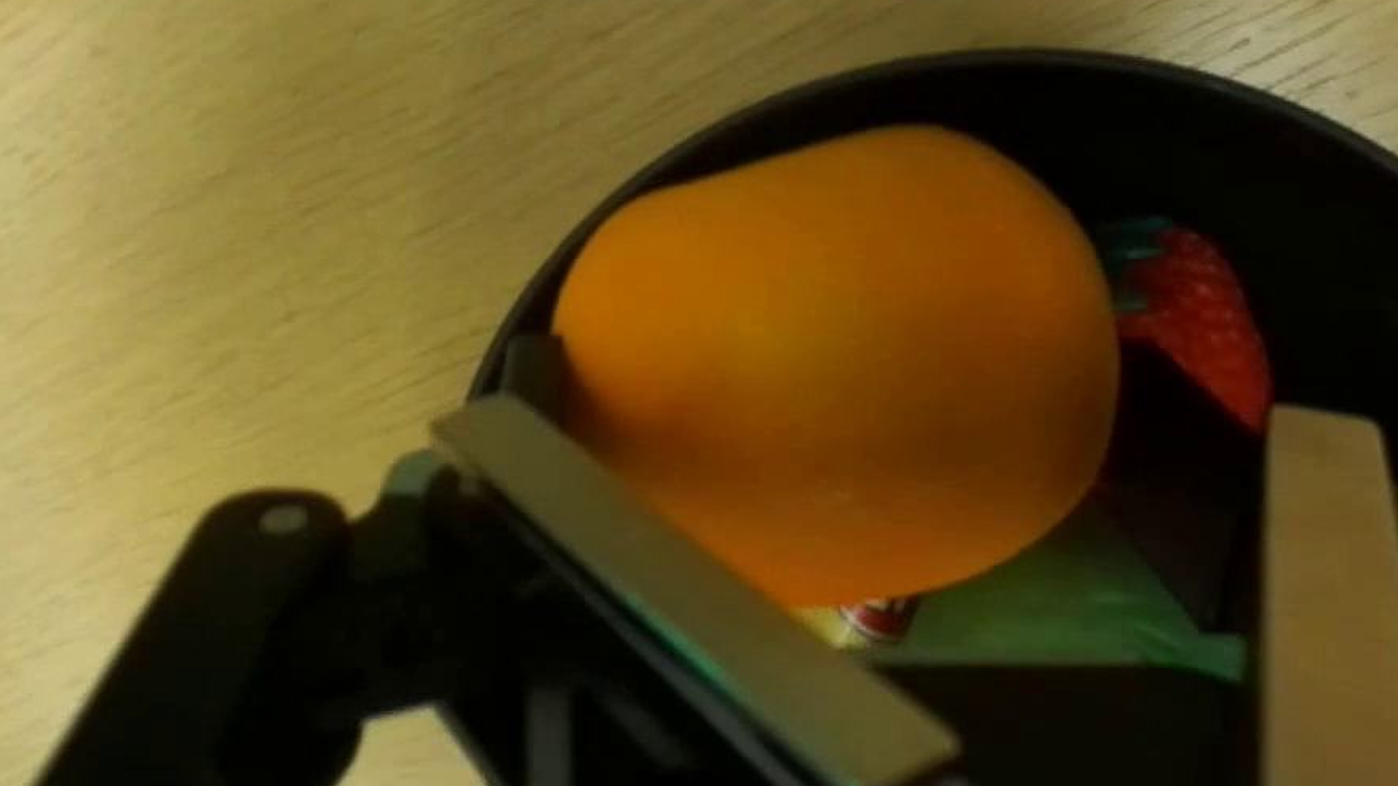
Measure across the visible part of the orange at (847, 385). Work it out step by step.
Actual size ≈ 5.9 cm
Edges: (779, 156), (910, 597)
Size in pixels = sqrt((910 - 779)^2 + (597 - 156)^2) = 460 px
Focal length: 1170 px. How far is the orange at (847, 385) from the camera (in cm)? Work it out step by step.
Depth = focal length * actual size / size in pixels = 1170 * 5.9 / 460 = 15.0 cm
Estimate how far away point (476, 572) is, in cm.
10.7
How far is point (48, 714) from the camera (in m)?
0.30
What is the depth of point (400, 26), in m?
0.24
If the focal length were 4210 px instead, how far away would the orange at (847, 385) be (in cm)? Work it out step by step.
Depth = focal length * actual size / size in pixels = 4210 * 5.9 / 460 = 54.0 cm
